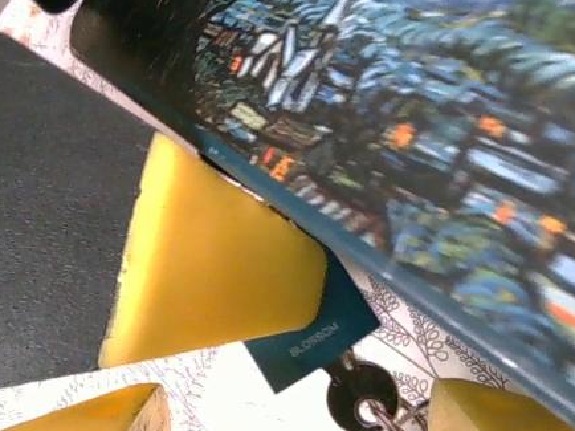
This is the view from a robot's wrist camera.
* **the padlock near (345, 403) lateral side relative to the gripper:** Right
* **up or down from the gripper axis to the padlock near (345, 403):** Down
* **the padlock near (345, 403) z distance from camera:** 5.6 inches
